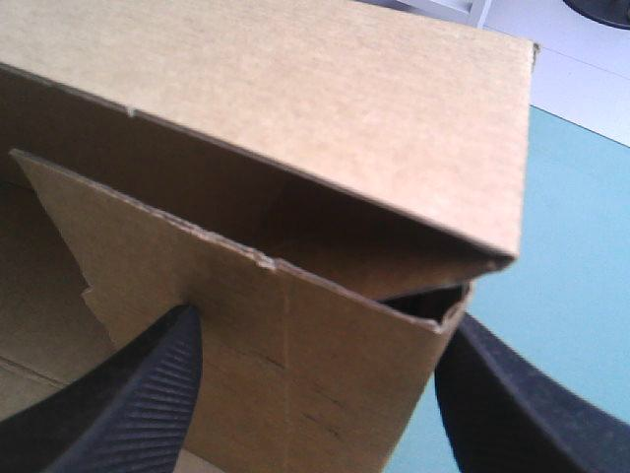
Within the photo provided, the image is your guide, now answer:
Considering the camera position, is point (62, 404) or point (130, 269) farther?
point (130, 269)

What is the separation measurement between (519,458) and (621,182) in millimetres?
370

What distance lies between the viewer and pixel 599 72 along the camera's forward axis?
0.474 meters

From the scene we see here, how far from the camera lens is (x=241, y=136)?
0.297 feet

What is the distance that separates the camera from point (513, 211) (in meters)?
0.084

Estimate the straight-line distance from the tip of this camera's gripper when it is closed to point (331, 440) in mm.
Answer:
42

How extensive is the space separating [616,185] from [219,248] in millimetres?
375

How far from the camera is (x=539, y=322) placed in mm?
296

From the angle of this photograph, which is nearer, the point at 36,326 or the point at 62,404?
the point at 62,404

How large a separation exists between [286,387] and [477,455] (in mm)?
54

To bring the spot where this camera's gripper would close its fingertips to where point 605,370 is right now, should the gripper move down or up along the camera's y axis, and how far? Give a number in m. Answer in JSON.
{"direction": "down", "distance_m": 0.057}

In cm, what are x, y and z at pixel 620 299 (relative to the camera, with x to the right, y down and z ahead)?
(19.5, 5.4, 31.2)

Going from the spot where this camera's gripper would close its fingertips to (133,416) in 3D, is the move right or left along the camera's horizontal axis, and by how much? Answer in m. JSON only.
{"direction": "left", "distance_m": 0.031}

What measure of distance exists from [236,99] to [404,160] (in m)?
0.037

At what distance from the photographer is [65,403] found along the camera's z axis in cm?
7.6

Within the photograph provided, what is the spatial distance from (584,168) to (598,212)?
45 millimetres

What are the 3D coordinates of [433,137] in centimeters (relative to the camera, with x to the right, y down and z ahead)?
(2.5, -1.6, 10.0)

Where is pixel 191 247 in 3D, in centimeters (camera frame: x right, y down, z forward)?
(-2.6, 0.7, 10.4)

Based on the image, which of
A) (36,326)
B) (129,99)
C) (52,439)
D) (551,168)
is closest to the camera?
(52,439)

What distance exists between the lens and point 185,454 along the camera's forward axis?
0.231m

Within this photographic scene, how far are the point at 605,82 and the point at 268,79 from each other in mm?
464

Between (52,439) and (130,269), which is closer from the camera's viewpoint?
(52,439)

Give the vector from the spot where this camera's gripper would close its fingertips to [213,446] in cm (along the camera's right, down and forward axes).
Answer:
(-4.4, 6.7, 8.6)

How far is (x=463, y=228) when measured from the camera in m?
0.079

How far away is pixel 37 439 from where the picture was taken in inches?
2.56

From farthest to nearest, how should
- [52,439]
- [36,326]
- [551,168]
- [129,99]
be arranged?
[551,168] → [36,326] → [129,99] → [52,439]

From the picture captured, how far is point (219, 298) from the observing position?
0.114 meters
